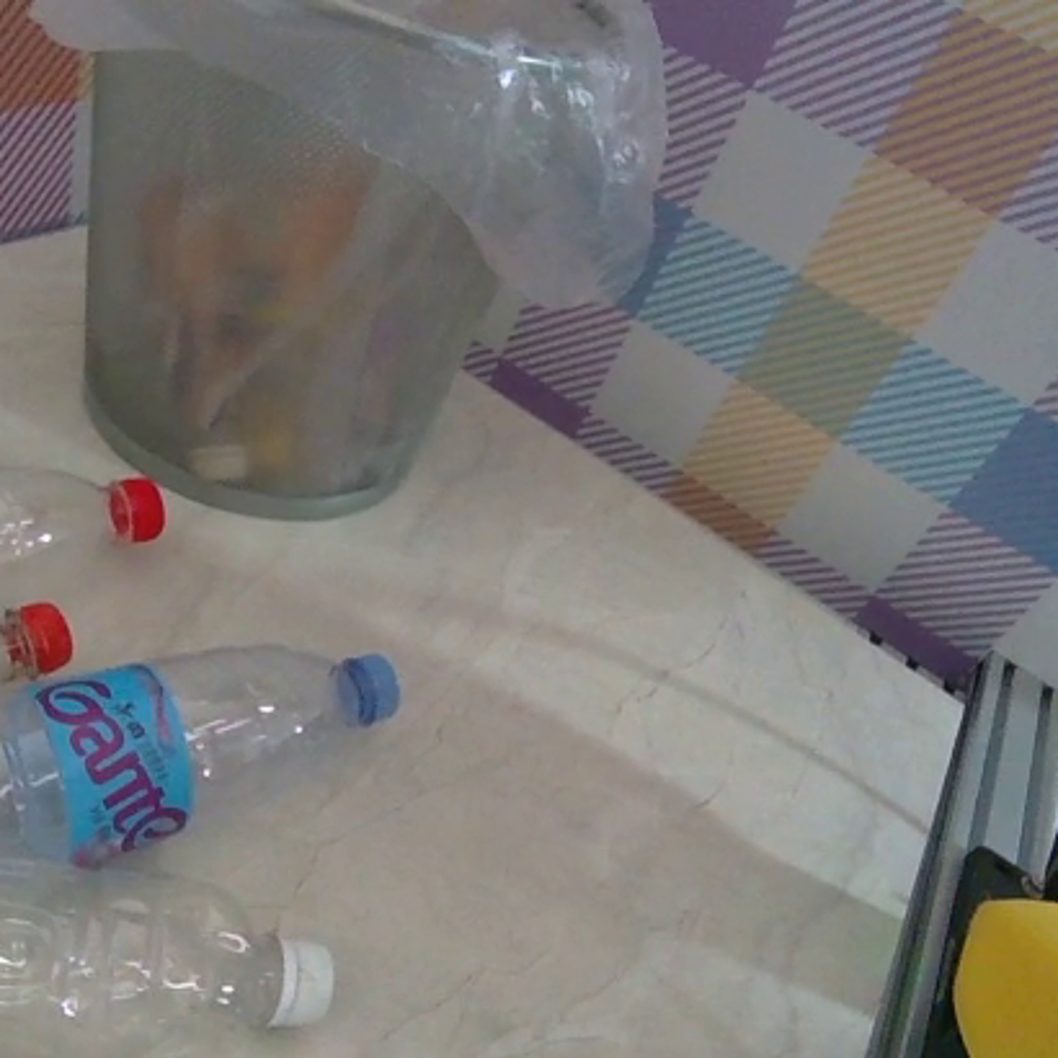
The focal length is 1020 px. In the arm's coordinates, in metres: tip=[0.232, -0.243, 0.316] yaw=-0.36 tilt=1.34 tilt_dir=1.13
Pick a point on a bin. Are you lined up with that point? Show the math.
Bin: pixel (279, 316)
Where the gripper would land if lowered straight down: below the image
Offset right in the image ≈ -0.031 m
Offset up in the image ≈ 0.412 m
Image right, in the arm's axes = (cos(yaw), sin(yaw)) = (cos(-0.36), sin(-0.36)) = (0.936, -0.352)
Image up, in the arm's axes = (-sin(yaw), cos(yaw)) = (0.352, 0.936)
Move = offset right × image right + offset up × image up = -0.031 × (0.936, -0.352) + 0.412 × (0.352, 0.936) = (0.116, 0.397) m
Goal = tip + move = (0.232, -0.243) + (0.116, 0.397) = (0.348, 0.154) m
Length of the move = √(0.116² + 0.397²) = 0.414 m
Lined up (within 0.02 m)? 0.414 ≥ 0.02, so no
